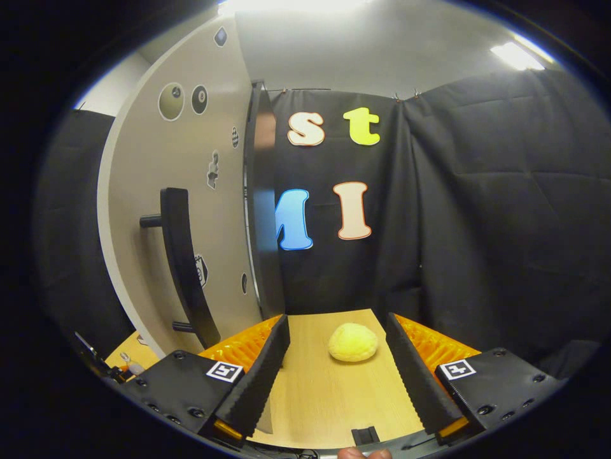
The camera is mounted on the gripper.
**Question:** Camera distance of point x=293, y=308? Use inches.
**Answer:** 37.0 in

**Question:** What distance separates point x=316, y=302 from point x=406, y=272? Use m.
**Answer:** 0.478 m

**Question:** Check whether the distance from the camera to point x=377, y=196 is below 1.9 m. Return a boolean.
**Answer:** true

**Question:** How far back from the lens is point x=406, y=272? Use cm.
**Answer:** 87.6 cm

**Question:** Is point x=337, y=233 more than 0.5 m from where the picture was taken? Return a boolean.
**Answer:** true

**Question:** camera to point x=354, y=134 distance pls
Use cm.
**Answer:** 91.7 cm

